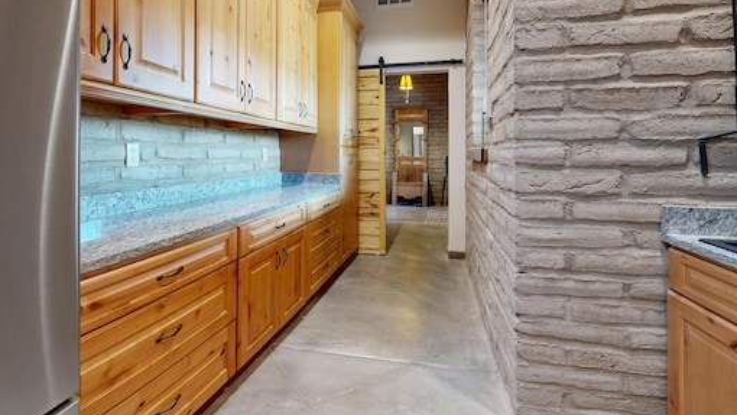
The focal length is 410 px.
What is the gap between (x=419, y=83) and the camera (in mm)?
10074

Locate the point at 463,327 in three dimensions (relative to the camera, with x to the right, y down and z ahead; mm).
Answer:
(629, 799, 2733)

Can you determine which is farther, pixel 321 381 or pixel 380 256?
pixel 380 256

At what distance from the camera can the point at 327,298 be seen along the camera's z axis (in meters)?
3.33

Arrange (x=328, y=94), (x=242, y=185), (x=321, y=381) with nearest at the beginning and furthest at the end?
(x=321, y=381) → (x=242, y=185) → (x=328, y=94)

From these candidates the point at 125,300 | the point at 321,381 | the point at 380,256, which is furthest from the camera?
the point at 380,256

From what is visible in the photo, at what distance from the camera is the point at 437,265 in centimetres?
438

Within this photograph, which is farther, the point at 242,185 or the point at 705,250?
the point at 242,185

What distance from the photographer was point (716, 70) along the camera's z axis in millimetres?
1483

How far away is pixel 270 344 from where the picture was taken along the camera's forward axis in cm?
246

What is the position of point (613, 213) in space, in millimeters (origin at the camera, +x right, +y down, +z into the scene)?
(935, 22, 1571)

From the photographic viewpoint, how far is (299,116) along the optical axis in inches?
138

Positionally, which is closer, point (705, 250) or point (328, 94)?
point (705, 250)

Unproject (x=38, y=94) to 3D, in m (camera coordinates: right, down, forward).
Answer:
(-0.54, -0.18, 0.67)

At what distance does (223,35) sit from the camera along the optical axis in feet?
7.51

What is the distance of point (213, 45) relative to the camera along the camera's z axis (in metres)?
2.19

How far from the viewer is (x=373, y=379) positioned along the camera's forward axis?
6.79 feet

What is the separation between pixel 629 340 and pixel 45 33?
6.38ft

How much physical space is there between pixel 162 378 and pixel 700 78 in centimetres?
222

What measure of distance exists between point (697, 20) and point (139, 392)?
2.33 meters

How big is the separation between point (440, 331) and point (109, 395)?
6.31 ft

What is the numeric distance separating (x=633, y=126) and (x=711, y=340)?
767 mm

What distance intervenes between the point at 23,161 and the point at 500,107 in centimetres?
182
